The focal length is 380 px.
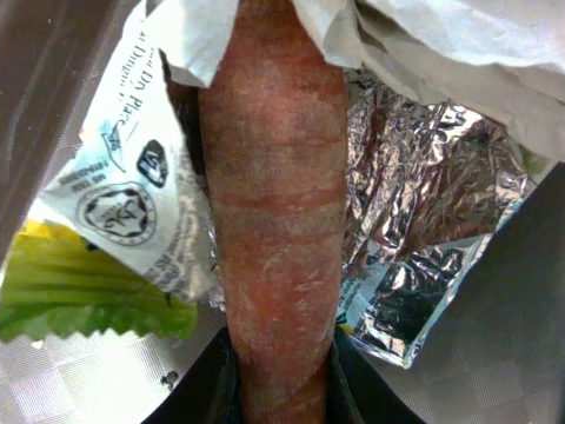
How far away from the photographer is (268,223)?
6.5cm

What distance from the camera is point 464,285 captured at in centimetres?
9.6

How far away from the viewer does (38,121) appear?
0.272 ft

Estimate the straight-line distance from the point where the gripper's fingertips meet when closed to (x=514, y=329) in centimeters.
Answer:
6.2

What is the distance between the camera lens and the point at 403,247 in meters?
0.089

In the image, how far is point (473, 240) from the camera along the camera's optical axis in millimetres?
89

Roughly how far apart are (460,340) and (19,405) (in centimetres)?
11.3

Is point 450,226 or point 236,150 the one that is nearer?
point 236,150

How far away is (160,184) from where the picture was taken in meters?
0.069

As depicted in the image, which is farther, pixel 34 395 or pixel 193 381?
pixel 34 395

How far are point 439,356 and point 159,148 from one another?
8.4cm

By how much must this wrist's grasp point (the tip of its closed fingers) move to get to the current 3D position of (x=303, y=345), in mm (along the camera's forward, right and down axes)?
(-22, 6, -8)

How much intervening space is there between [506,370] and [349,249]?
0.056 meters

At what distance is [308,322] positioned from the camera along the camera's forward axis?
0.072m

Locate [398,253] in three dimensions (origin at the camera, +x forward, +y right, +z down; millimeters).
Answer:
(89, 27, 10)

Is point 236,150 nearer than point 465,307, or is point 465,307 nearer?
point 236,150

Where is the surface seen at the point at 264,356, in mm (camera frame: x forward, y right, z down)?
(74, -4, 28)

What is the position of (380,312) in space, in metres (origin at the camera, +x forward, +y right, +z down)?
(0.093, 0.024, 0.024)

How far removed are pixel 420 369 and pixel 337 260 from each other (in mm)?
48

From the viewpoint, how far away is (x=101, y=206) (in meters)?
0.068

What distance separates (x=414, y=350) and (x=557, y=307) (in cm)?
3.9

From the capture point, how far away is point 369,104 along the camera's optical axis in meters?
0.082

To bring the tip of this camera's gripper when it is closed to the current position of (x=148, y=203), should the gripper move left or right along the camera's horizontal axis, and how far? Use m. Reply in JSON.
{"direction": "left", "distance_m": 0.022}

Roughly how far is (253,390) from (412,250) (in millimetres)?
47
